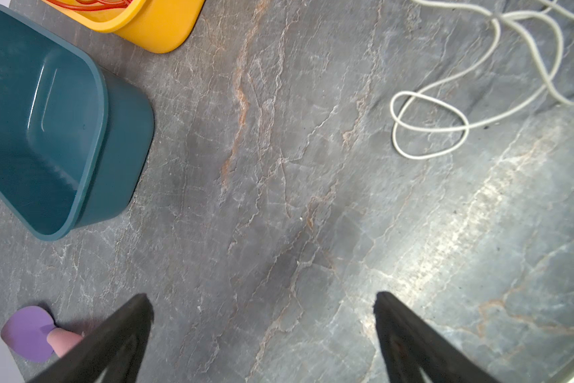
tool-frame planar end effector move to the yellow bin seen at (x=157, y=20) = Left 79 millimetres, up 114 millimetres.
in-plane offset from the tool axis to the teal bin seen at (x=57, y=123) = Left 266 millimetres, up 15 millimetres.
gripper advance needed to reach the yellow bin seen at (x=157, y=20) = 158 millimetres.
the teal bin seen at (x=57, y=123) along-axis offset from fingertips = 243 millimetres.
